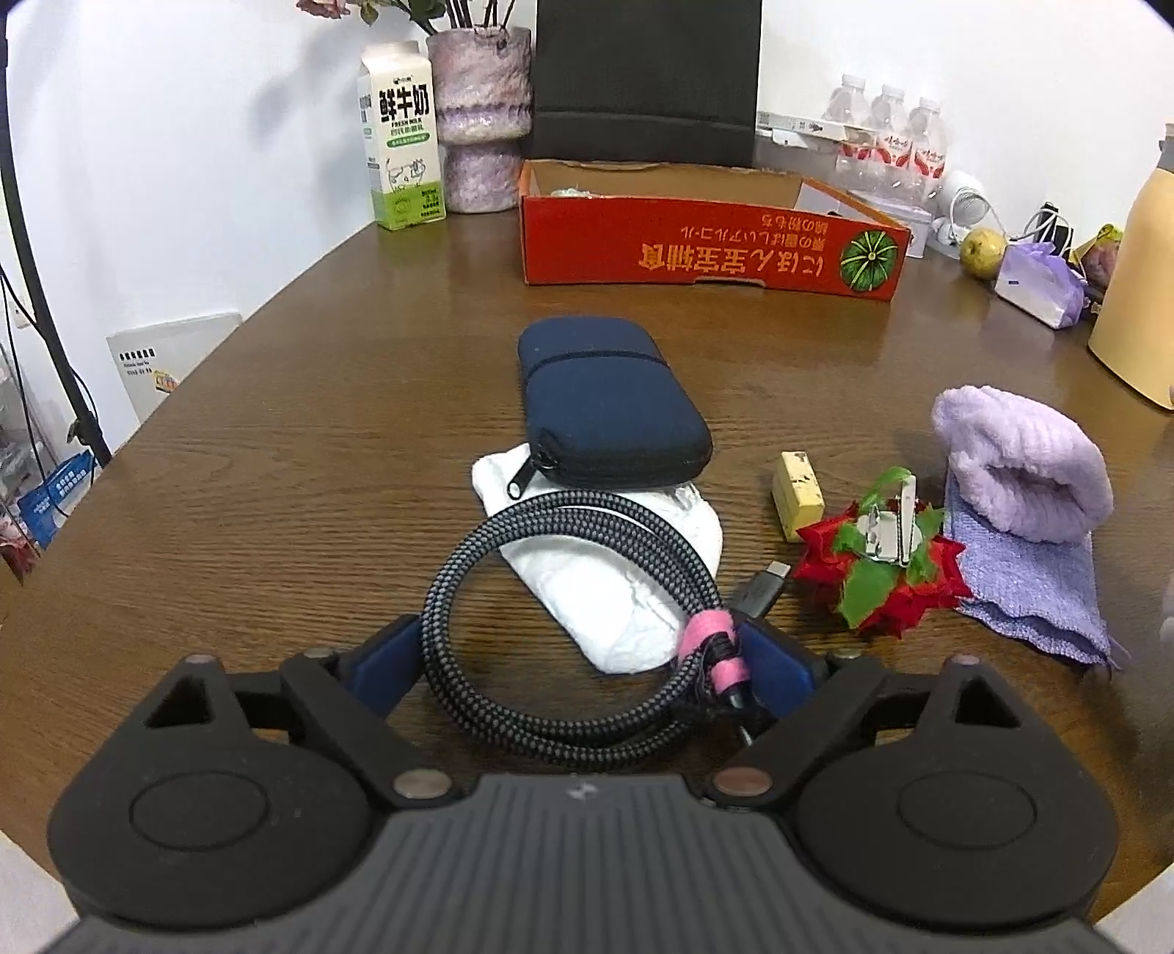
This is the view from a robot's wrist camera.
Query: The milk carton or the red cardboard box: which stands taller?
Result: the milk carton
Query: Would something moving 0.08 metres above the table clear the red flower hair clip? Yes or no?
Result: yes
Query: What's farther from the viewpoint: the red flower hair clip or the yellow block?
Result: the yellow block
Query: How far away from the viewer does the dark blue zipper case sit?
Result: 0.212 metres
